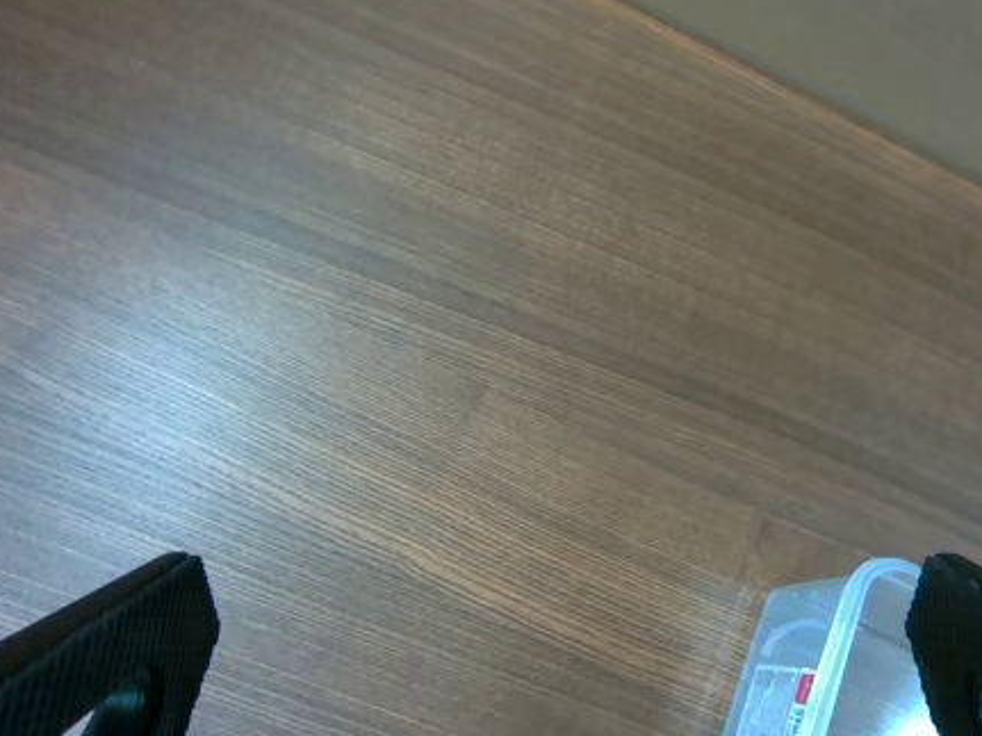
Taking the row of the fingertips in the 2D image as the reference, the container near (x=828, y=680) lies below it.
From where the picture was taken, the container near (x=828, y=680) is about 276 millimetres away.
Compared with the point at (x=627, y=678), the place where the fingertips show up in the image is higher.
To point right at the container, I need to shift 99 millimetres right and 168 millimetres down.
